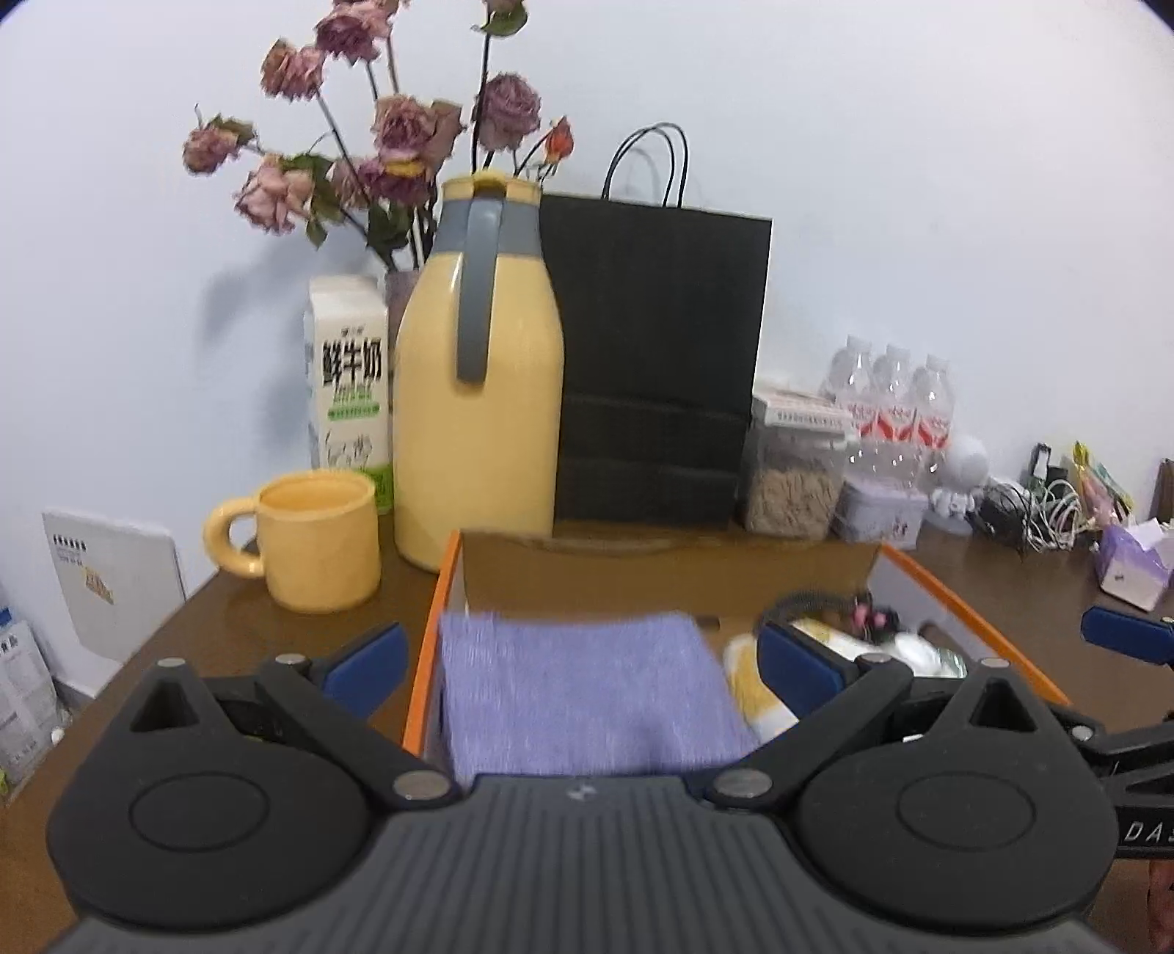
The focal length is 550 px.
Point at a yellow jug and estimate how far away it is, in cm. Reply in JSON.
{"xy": [478, 346], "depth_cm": 34.8}
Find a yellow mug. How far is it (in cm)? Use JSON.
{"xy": [315, 518], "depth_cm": 33.4}
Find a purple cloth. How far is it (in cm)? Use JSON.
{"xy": [633, 697], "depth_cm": 23.6}
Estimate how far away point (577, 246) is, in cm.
49.3
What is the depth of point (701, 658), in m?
0.268
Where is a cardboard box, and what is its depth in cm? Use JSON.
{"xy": [723, 581], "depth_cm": 38.1}
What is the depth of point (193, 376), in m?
0.624
